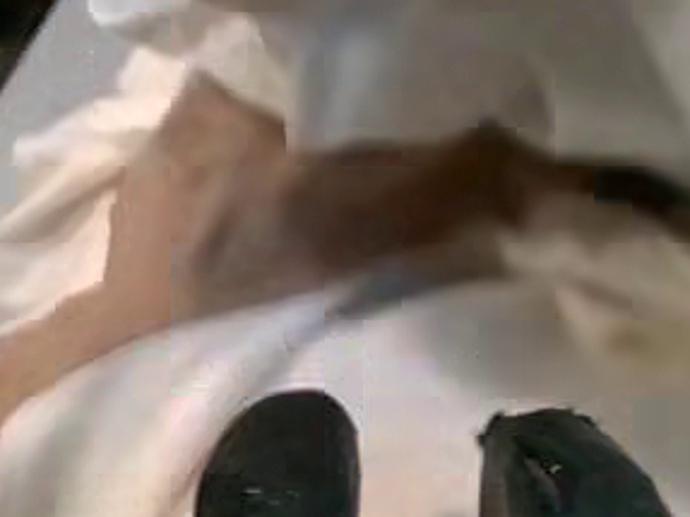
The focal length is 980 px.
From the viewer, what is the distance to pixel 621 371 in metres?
0.154

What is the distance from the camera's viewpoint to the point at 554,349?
0.527 ft

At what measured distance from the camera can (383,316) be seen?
172mm

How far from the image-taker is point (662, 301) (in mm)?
155

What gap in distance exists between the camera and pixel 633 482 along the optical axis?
7.7cm

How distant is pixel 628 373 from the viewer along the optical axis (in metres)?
0.154
